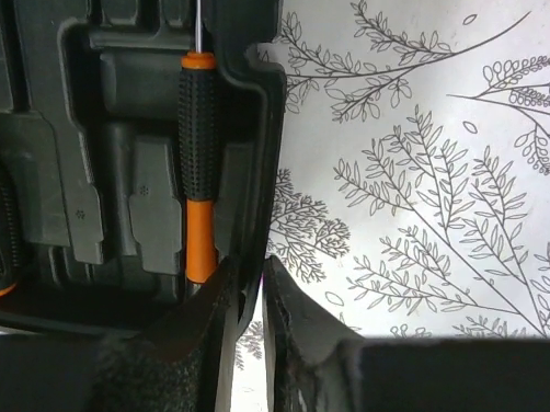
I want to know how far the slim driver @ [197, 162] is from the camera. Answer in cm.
13.1 cm.
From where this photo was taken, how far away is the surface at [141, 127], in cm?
13.5 cm.
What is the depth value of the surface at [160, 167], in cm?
13.7 cm.
